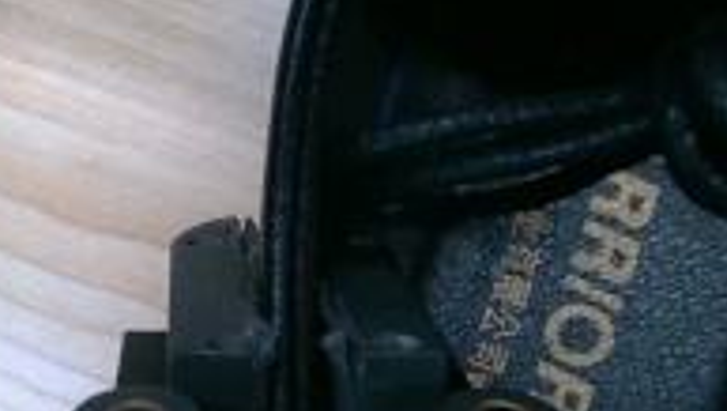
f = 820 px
Could you estimate how far the spot at pixel column 431, row 35 is from the camera? No need to be exact.
Answer:
0.15 m
Who is nearer to the camera, the spot at pixel column 212, row 152 or the spot at pixel column 359, row 284?
Answer:
the spot at pixel column 359, row 284
From the spot at pixel column 205, row 39, how far is the spot at pixel column 77, row 39? No need to be exact.
Answer:
0.03 m
The spot at pixel column 205, row 54 — depth? No need to be exact.
Answer:
0.17 m
Find the distance between the spot at pixel column 77, row 39 and the camera. No need to be exact.
Answer:
0.17 m
Estimate the distance from the camera to the spot at pixel column 442, row 39. No need to be exact.
Answer:
0.15 m
